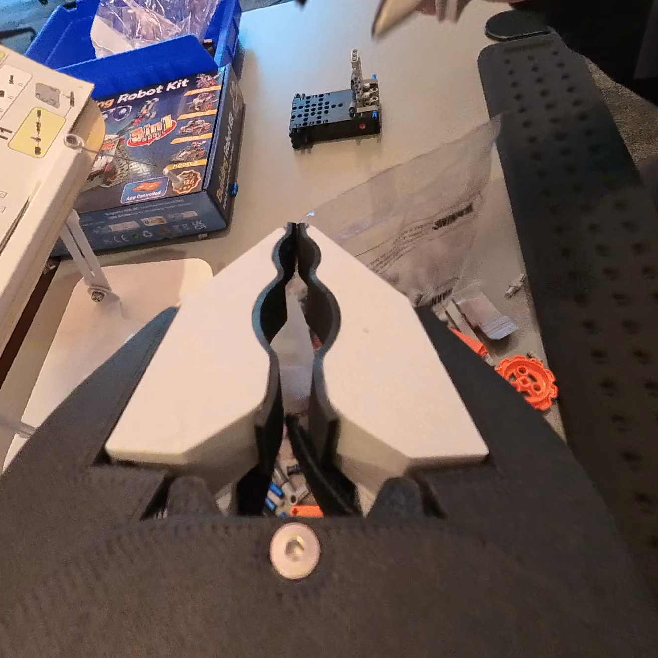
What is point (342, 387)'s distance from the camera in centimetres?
7.8

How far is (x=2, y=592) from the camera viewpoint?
0.051 m

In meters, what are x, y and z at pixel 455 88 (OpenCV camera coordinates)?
(0.148, -0.287, 0.449)

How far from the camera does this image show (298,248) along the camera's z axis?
0.122m

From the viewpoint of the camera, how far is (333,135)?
0.445 m

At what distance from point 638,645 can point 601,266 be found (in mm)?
323

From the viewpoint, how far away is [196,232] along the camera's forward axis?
420mm

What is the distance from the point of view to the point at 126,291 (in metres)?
0.408

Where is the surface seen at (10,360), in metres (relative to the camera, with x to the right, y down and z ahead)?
(-0.336, 0.030, 0.402)

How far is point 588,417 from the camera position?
282mm

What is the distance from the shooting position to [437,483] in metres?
0.066

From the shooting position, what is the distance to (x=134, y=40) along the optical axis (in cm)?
51.6

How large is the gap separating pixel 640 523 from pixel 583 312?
0.130 m

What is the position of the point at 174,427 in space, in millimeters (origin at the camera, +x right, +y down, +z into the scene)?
(-27, 16, 69)

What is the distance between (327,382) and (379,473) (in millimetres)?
18
